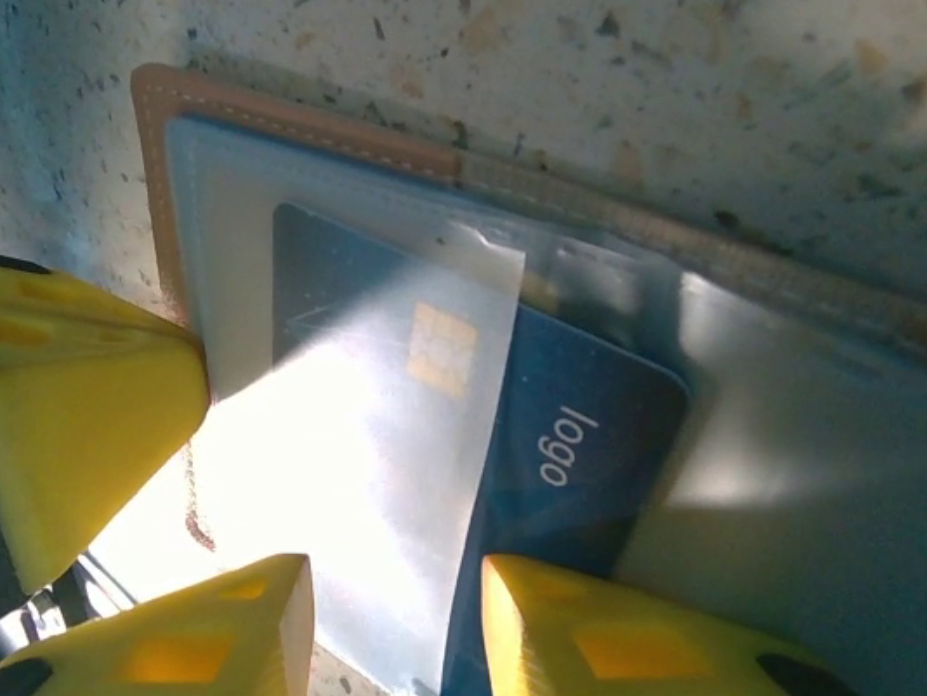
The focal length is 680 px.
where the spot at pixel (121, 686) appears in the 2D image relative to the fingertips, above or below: below
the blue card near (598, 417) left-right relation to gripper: right
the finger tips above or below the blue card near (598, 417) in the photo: below
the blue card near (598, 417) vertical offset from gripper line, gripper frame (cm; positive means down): -3.2
